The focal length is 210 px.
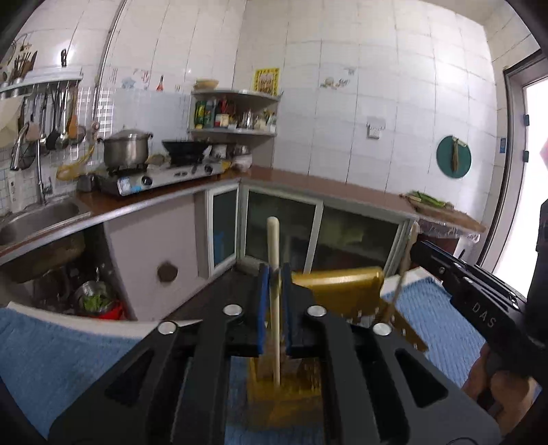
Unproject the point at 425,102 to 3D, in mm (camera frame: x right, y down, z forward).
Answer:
(1182, -898, 1140)

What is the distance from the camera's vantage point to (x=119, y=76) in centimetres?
80.7

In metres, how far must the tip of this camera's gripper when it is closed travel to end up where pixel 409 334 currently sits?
0.148

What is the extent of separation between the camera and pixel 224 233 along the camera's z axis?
135.6cm

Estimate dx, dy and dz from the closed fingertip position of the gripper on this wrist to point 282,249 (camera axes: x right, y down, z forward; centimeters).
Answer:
(6.1, 17.5, 128.5)

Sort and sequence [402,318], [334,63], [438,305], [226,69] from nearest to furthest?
[402,318], [438,305], [334,63], [226,69]

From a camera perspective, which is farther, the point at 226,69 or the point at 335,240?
the point at 226,69

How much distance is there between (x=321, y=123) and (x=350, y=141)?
0.915 ft

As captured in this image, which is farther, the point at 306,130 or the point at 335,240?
the point at 306,130

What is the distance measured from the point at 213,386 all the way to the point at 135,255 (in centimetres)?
98.2

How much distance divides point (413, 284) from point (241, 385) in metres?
0.433

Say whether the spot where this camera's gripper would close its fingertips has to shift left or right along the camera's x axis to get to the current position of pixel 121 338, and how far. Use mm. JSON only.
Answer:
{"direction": "left", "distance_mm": 226}

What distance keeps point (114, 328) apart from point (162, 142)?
113.2cm

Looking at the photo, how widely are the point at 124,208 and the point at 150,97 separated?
37.27 inches

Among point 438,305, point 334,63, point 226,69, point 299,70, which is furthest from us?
point 226,69

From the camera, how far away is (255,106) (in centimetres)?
167.4

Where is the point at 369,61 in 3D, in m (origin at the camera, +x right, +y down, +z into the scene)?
(0.774, -1.267, 1.225)

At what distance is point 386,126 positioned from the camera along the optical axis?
4.445ft

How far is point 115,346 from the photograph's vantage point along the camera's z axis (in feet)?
0.643

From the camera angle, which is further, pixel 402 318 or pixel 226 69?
pixel 226 69

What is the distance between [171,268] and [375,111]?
1.768 metres

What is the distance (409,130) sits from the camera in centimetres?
128.0

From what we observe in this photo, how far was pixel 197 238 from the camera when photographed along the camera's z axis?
3.971 feet

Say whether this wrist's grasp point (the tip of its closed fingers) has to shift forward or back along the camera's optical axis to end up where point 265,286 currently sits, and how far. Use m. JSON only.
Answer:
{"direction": "back", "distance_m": 0.033}

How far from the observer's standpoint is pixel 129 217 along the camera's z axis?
2.413 feet

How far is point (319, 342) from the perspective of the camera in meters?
0.064

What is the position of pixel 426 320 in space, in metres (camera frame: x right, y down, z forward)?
(0.300, 0.202, 0.299)
